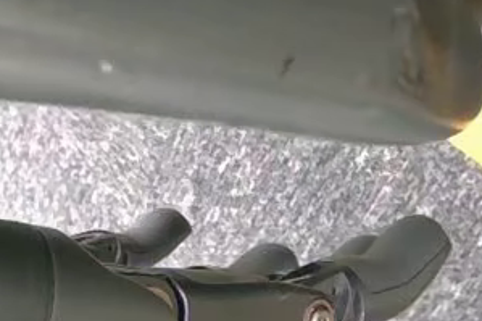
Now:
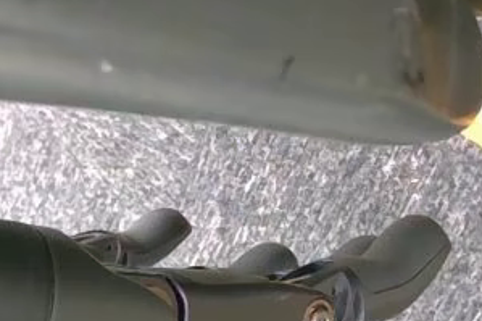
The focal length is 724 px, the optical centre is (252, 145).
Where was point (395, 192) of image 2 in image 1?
[366, 183]
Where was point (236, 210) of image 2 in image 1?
[210, 191]
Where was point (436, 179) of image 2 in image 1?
[407, 174]
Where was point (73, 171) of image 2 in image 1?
[51, 142]
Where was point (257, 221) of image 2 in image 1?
[230, 204]
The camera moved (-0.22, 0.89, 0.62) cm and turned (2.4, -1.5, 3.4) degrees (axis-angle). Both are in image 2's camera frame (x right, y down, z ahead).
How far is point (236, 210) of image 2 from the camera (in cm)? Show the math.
In image 1: (210, 191)
Lens distortion: small
Corrected for the turn = (210, 191) rotated by (-2.4, 1.5, -3.4) degrees = (233, 223)
Shift in y = 223 - 210 = 13 px
Pixels from centre = 223 - 145 = 78 px
Depth = (focal length · move down - pixels from centre · move ahead) / shift = (724 · 0.89 - 78 · 0.62) / 13 = (644.36 - 48.36) / 13 = 596 / 13 = 45.8 cm
